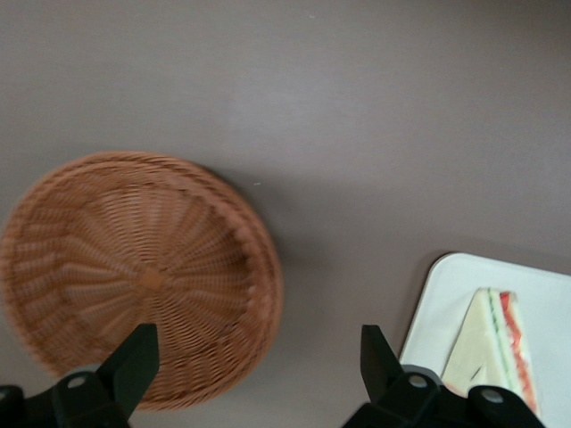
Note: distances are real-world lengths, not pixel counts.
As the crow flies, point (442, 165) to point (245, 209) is 23 centimetres.
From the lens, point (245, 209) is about 34 centimetres away.
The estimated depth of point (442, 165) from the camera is 40 centimetres.
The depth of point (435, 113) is 38 centimetres.
